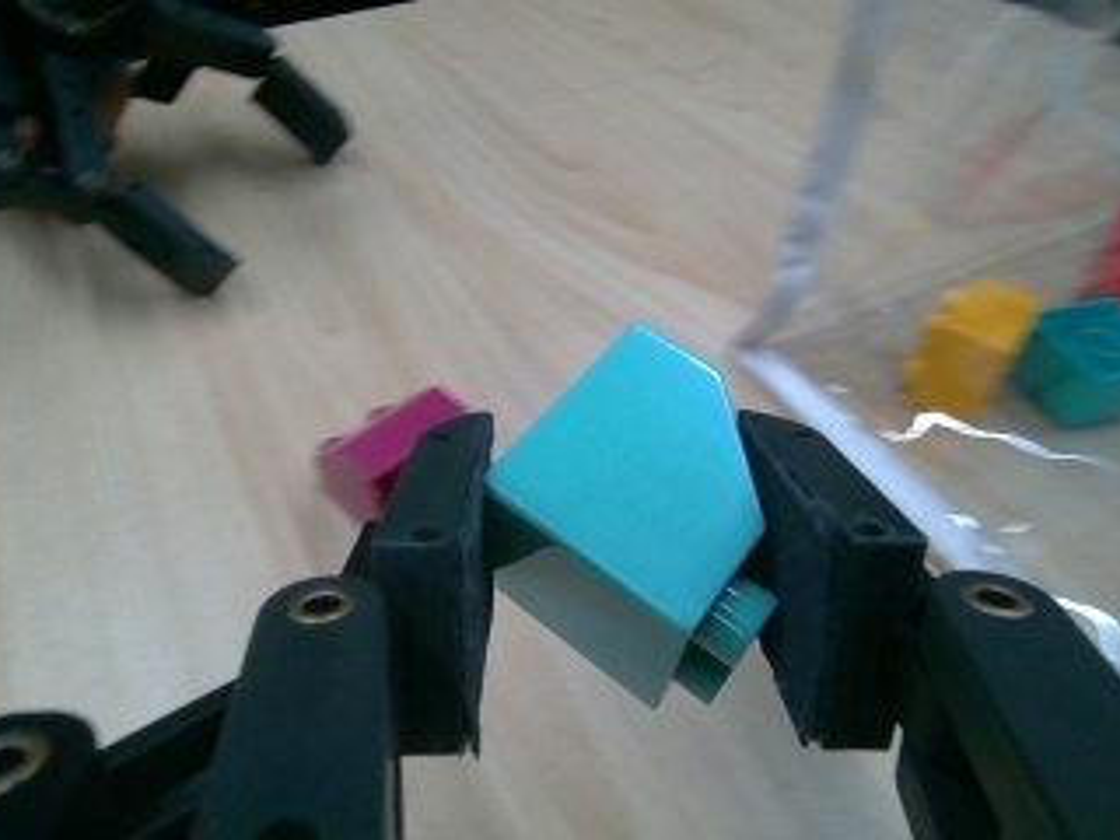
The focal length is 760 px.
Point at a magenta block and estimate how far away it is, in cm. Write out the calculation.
Position in the image: (358, 460)
Edges: (335, 498), (423, 393)
Apparent span = sqrt((423 - 335)**2 + (498 - 393)**2) = 137 px
True span ~ 3.4 cm
Depth = focal length * true span / apparent span = 760 * 3.4 / 137 = 18.9 cm
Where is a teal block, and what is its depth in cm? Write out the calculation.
Position in the image: (621, 516)
Edges: (536, 424), (770, 608)
Apparent span = sqrt((770 - 536)**2 + (608 - 424)**2) = 298 px
True span ~ 3.5 cm
Depth = focal length * true span / apparent span = 760 * 3.5 / 298 = 8.9 cm
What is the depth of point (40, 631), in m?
0.18
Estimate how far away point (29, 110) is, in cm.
23.2
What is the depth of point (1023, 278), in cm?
27.9
